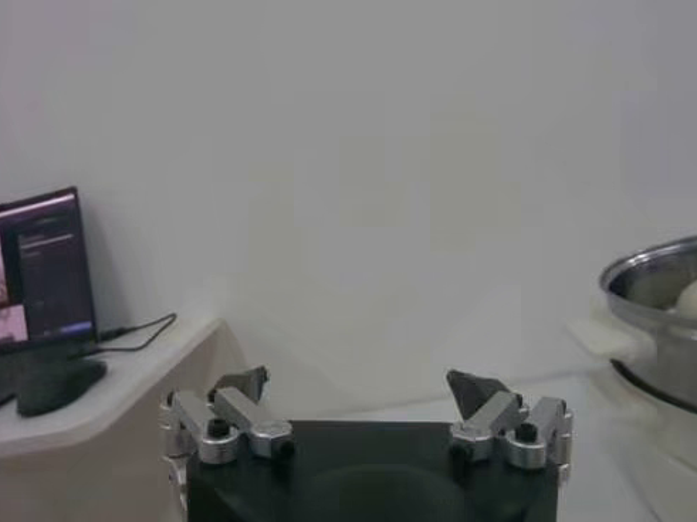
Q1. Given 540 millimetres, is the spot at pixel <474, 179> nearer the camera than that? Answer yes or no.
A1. no

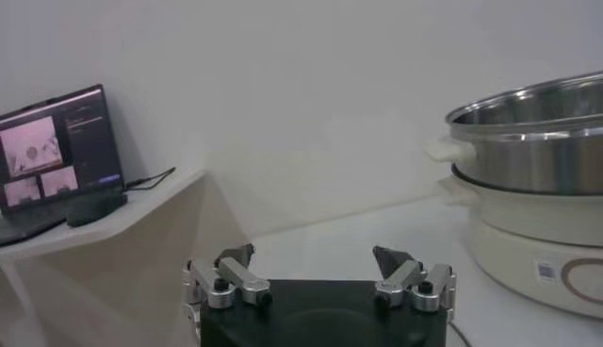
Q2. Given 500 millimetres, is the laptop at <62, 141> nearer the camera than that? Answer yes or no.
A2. no

